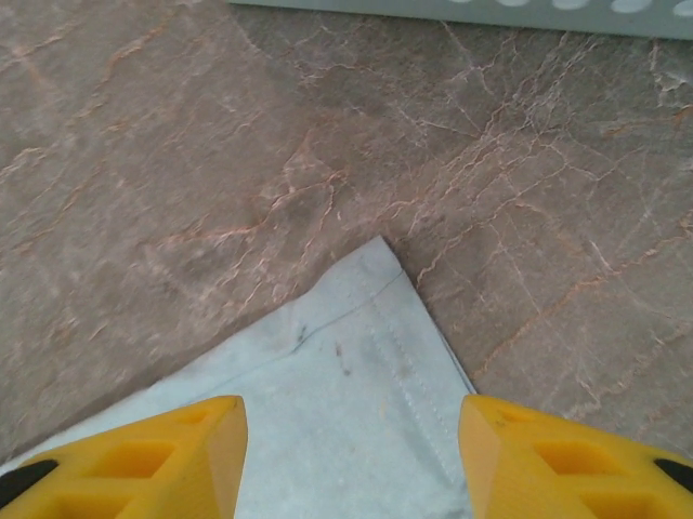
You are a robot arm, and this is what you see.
Next, the distance between the surface at (x=350, y=229) and the surface at (x=120, y=430).
Straight-line distance, the surface at (x=350, y=229) to the surface at (x=120, y=430): 9.6 centimeters.

Checking: how far is the surface at (x=253, y=181) from my camera right now?
The scene depth at the surface at (x=253, y=181) is 15.8 centimeters.

quick check: the surface at (x=544, y=41) or the surface at (x=120, y=430) closer to cam?
Of the surface at (x=544, y=41) and the surface at (x=120, y=430), the camera is closer to the surface at (x=120, y=430).

What's the camera depth reading for the surface at (x=615, y=457)?
The range from the camera to the surface at (x=615, y=457) is 6.4 centimeters.

From where this photo was taken, how far away is the surface at (x=240, y=134)?
The estimated depth of the surface at (x=240, y=134) from the camera is 15.8 centimeters.

